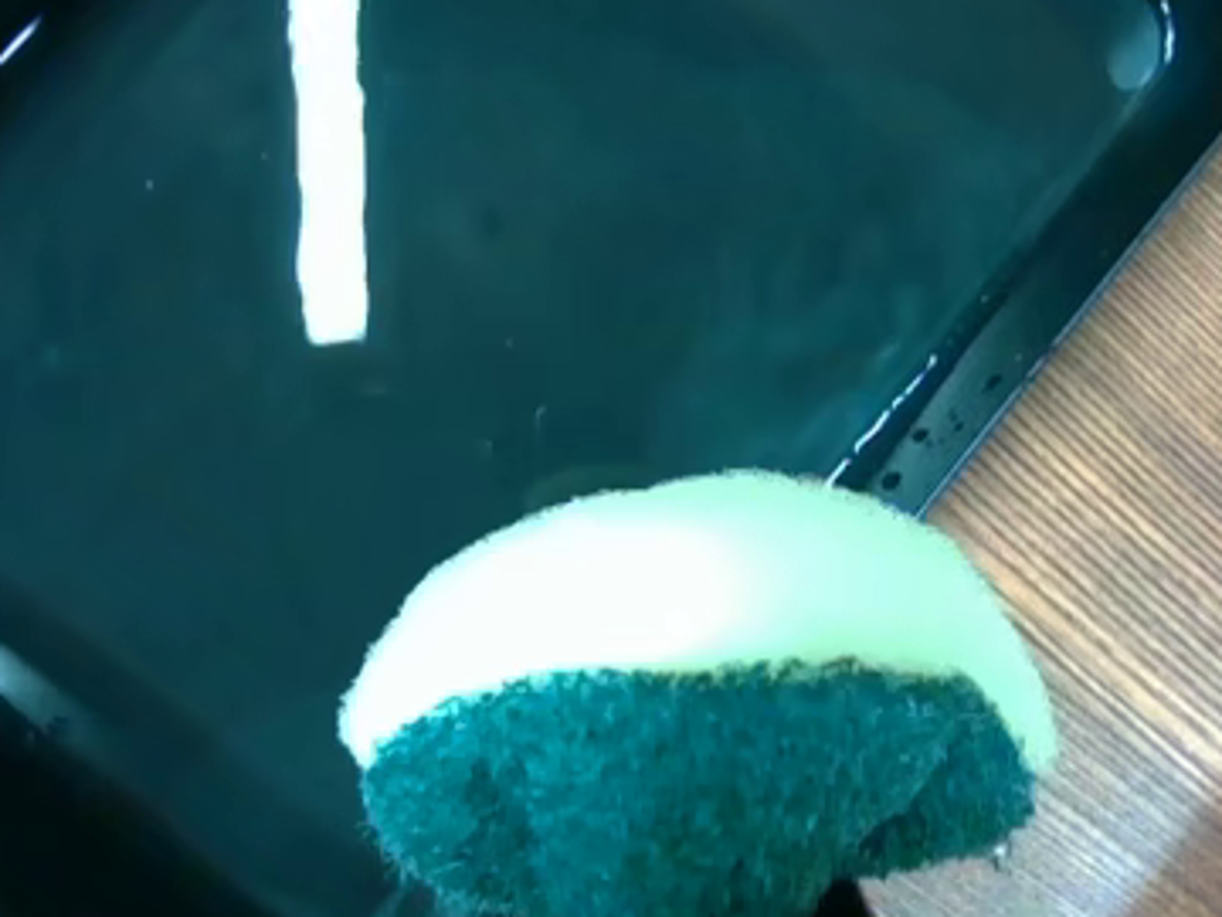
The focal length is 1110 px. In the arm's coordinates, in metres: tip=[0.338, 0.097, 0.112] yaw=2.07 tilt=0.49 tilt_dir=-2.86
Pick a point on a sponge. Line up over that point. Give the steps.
Sponge: at (697, 697)
Spot straight below the gripper: (635, 648)
Offset right in the picture ≈ -0.004 m
Offset up in the picture ≈ 0.020 m, ignoring height (the point only appears below the landing spot because of the viewpoint)
Picture right, in the arm's axes = (cos(yaw), sin(yaw)) = (cos(2.07), sin(2.07)) = (-0.479, 0.878)
Picture up, in the arm's axes = (-sin(yaw), cos(yaw)) = (-0.878, -0.479)
Move = offset right × picture right + offset up × picture up = -0.004 × (-0.479, 0.878) + 0.020 × (-0.878, -0.479) = (-0.016, -0.013) m
New position = tip + move = (0.338, 0.097) + (-0.016, -0.013) = (0.322, 0.084) m
Distance to move = √((-0.016)² + (-0.013)²) = 0.021 m
Already lined up (within 0.02 m)? 0.021 ≥ 0.02, so no
